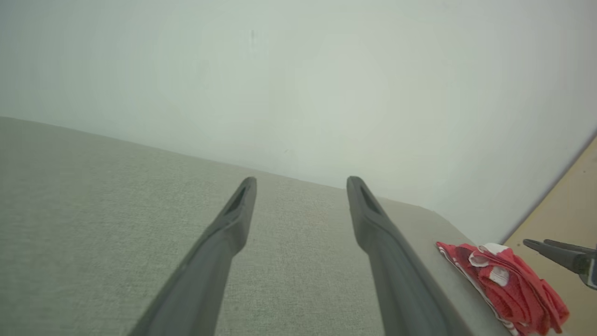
Hey, which is nearer the camera, the surface at x=505, y=219 or the surface at x=284, y=241?
Options: the surface at x=505, y=219 | the surface at x=284, y=241
the surface at x=284, y=241
What's the distance to the surface at x=514, y=200 from the camera position?
Options: 2173 mm | 1045 mm
1045 mm
Let me check the distance from the surface at x=524, y=36 to the surface at x=61, y=121.
Options: 2192 mm | 1267 mm
1267 mm
depth from camera for the surface at x=61, y=121
Options: 770 mm | 481 mm | 300 mm
481 mm
Check whether the distance from the camera to the surface at x=281, y=290 exceeds 400 mm.
Options: Yes | No
No
Now find how far the surface at x=284, y=241 is from the surface at x=268, y=120.
Options: 570 mm | 386 mm
386 mm
